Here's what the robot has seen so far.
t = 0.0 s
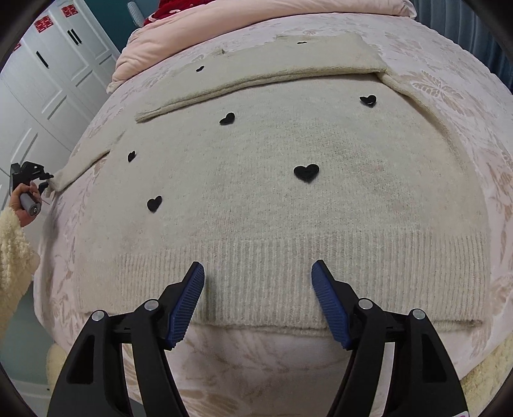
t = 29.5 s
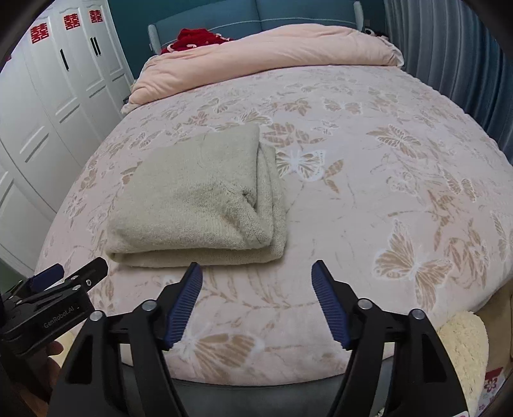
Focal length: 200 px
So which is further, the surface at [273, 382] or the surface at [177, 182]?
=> The surface at [177, 182]
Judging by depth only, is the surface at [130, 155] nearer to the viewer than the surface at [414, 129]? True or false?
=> False
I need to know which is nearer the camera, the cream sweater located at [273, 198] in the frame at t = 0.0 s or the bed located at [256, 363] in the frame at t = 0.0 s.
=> The bed
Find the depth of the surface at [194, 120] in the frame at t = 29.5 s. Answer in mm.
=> Approx. 526 millimeters
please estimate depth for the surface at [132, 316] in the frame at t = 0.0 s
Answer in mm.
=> Approx. 63 millimeters
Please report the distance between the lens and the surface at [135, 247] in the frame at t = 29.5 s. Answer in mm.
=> Approx. 221 millimeters
